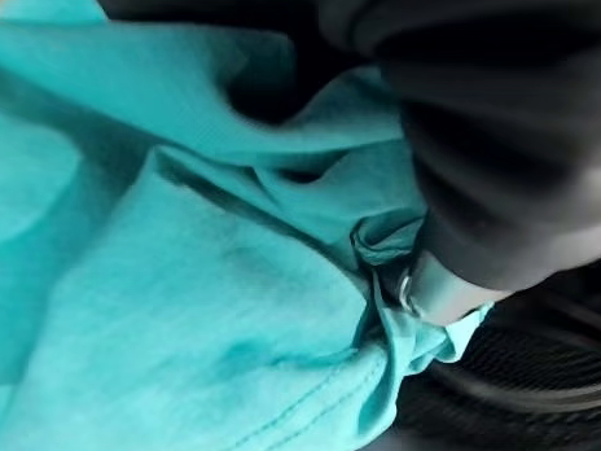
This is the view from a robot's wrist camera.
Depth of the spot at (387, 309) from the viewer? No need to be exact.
4 in
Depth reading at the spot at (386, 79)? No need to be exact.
3 in
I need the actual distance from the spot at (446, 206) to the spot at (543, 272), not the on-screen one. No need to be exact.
1 in
